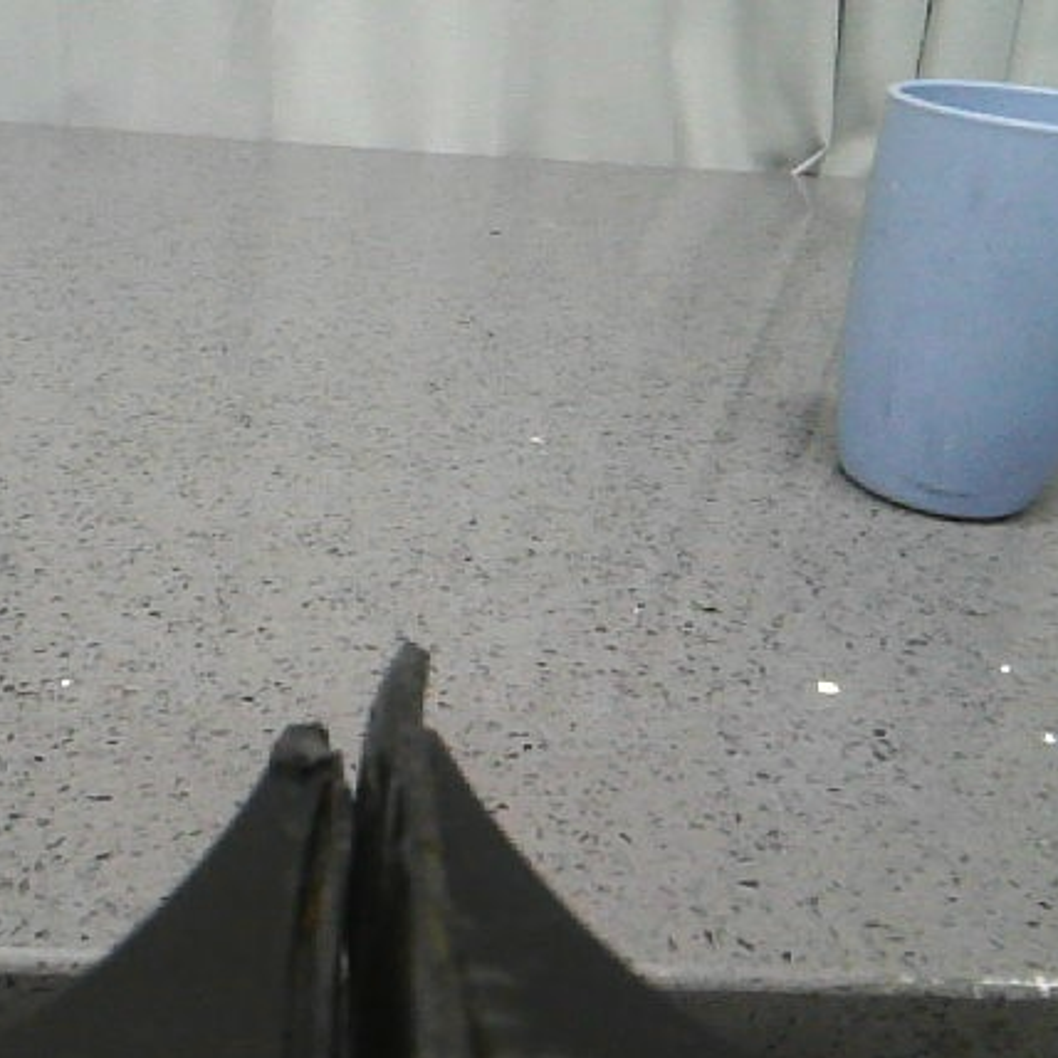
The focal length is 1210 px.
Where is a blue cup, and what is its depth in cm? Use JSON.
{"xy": [1009, 241], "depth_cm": 29.5}
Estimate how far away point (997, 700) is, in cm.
26.3
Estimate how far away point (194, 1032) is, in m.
0.07
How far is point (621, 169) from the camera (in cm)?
75.9
